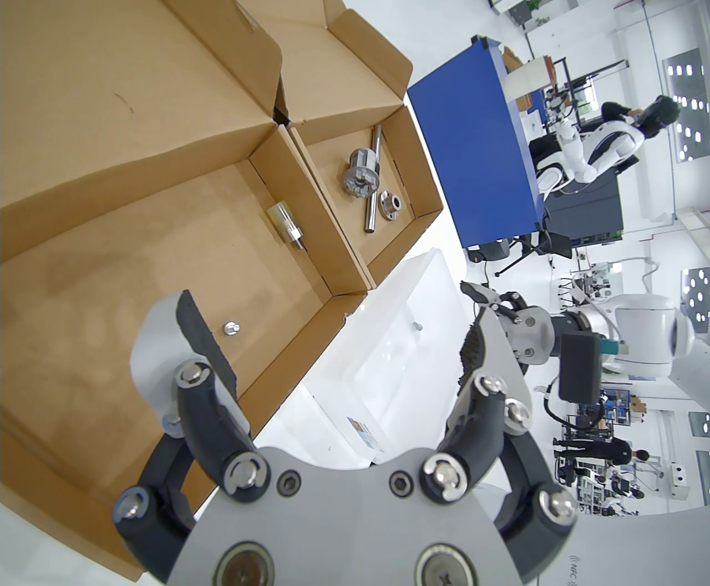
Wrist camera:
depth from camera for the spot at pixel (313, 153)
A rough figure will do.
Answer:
about 15 inches
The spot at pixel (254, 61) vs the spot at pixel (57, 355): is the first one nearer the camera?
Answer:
no
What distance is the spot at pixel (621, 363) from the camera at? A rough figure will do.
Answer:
about 12 inches
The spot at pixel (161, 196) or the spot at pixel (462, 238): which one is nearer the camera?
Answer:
the spot at pixel (161, 196)
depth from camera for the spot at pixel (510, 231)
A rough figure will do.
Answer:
about 38 inches
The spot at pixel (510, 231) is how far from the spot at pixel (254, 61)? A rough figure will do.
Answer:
about 40 inches
